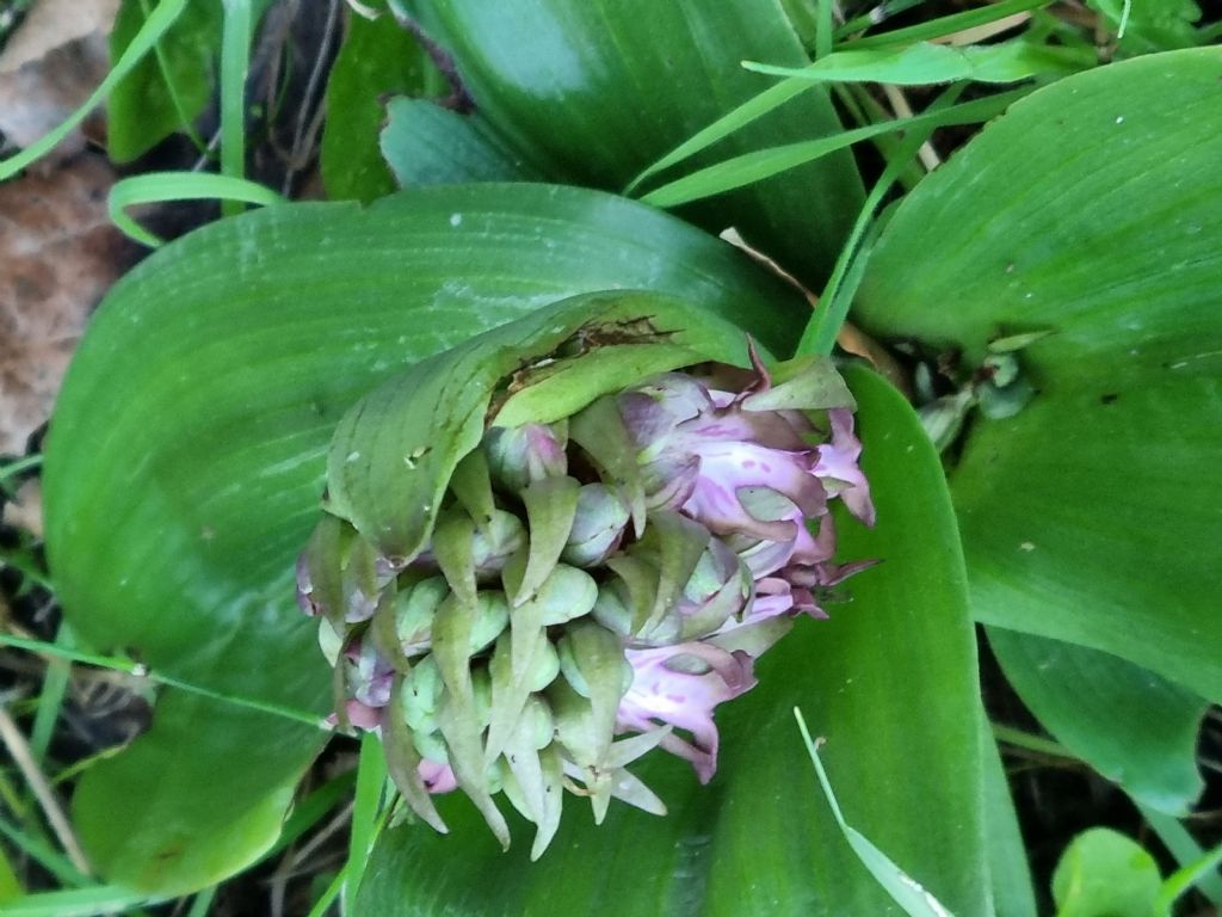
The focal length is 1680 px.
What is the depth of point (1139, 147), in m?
0.19
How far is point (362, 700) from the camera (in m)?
0.19
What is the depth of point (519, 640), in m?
0.18
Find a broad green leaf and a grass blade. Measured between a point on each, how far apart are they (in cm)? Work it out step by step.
Broad green leaf: at (259, 436), depth ≈ 22.9 cm
Grass blade: at (810, 151), depth ≈ 22.4 cm
Gap in the image plane ≈ 8.4 cm
Depth gap = 22.9 - 22.4 = 0.5 cm
Total distance = √(gap in the image plane² + depth gap²) = √(8.4² + 0.5²) = 8.4 cm
